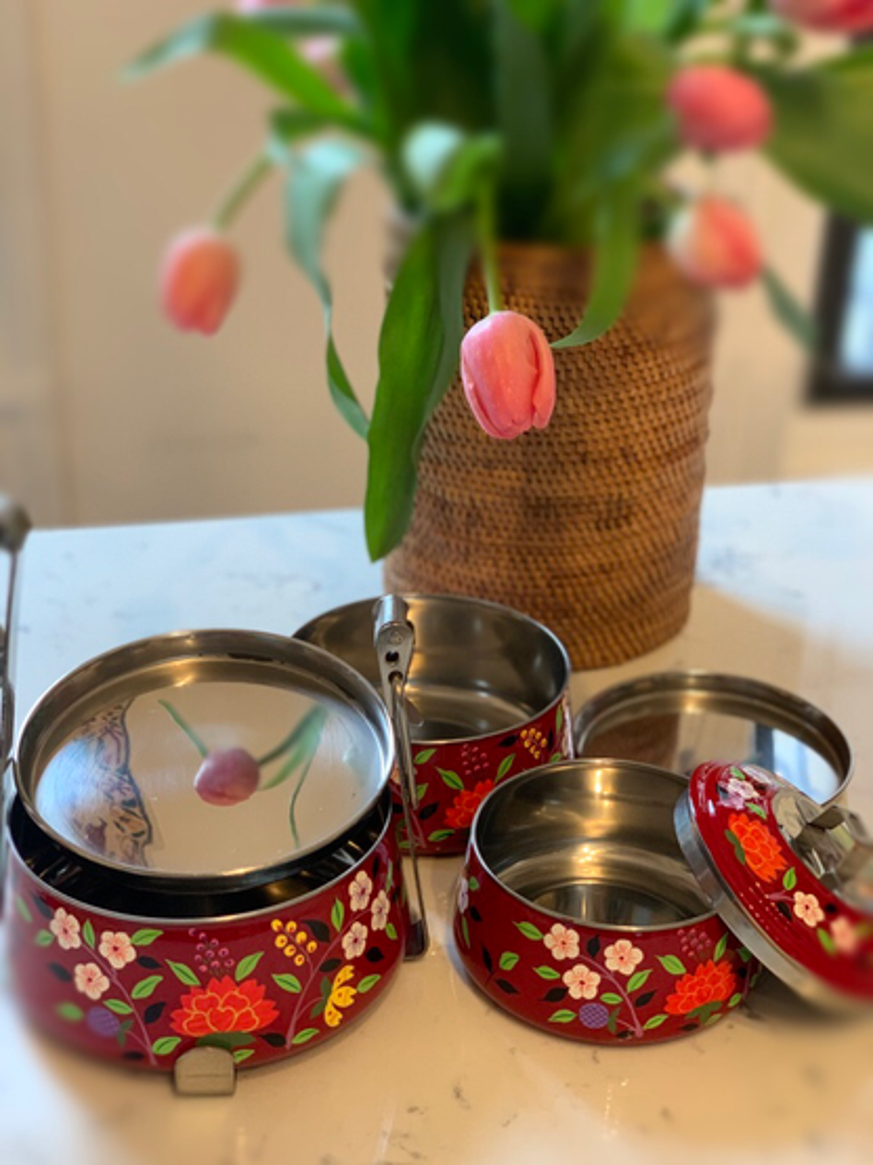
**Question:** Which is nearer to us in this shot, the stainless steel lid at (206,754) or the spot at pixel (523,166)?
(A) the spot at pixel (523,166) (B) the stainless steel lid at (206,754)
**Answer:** (A)

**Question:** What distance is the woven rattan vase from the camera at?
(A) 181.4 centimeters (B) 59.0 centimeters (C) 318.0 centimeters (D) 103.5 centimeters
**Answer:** (D)

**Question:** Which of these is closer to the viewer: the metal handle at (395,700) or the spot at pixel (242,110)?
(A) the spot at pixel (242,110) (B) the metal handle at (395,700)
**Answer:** (A)

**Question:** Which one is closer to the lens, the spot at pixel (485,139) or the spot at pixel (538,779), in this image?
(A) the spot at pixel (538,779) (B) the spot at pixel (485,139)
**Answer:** (B)

